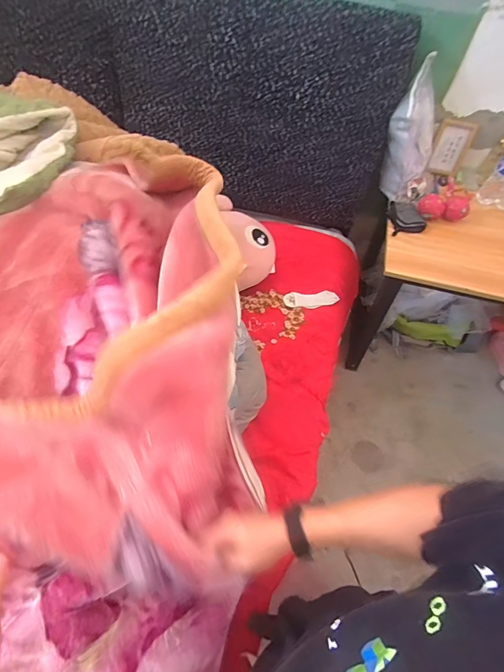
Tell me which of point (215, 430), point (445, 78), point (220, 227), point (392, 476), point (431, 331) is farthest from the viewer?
point (431, 331)

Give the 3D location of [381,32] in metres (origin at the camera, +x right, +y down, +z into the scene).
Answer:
(0.344, -0.803, 0.953)

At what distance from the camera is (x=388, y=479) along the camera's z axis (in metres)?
1.525

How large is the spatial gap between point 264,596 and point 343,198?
1.196 metres

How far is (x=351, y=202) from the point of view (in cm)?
128.6

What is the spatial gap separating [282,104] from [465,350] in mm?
1460

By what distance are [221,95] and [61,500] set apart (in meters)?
1.136

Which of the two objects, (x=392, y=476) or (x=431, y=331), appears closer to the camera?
(x=392, y=476)

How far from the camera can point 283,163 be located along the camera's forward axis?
3.900ft

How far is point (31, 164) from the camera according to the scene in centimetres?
95.6

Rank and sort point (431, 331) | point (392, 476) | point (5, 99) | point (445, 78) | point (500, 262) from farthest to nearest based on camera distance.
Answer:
point (431, 331)
point (392, 476)
point (500, 262)
point (445, 78)
point (5, 99)

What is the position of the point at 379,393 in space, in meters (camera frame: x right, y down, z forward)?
(0.649, 0.293, 1.834)

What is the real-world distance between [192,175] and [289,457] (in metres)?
0.792

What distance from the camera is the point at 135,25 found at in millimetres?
1033

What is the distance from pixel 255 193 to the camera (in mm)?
1309

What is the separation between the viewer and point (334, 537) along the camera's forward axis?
46.5cm

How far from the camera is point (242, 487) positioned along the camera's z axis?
0.605 meters

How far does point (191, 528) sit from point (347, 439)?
1.239 metres

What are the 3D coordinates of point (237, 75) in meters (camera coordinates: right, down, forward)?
(-0.041, -0.756, 1.044)

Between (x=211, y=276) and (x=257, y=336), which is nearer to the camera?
(x=211, y=276)

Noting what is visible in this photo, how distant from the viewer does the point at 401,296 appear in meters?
1.674

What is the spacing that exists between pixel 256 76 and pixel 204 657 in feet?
4.466

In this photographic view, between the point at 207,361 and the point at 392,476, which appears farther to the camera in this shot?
the point at 392,476
